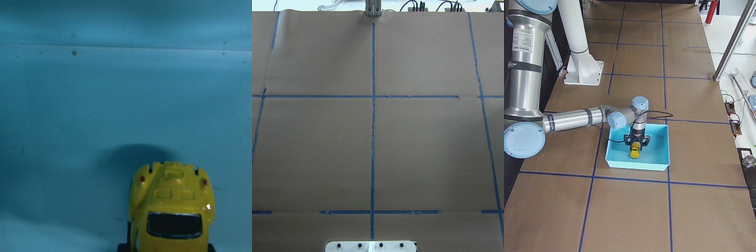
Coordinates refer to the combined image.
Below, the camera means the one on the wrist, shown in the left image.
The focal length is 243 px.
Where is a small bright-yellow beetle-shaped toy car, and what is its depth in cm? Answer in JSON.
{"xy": [172, 210], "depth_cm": 11.0}
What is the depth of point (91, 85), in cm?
14.8
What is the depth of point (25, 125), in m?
0.156
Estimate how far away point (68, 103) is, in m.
0.151
